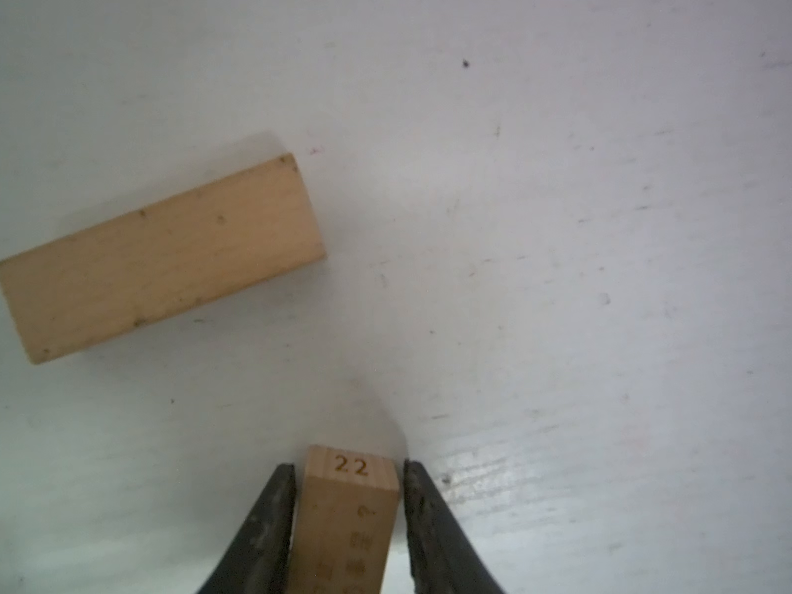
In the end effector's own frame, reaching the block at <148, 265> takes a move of 5 cm to the left, 6 cm up and 1 cm forward.
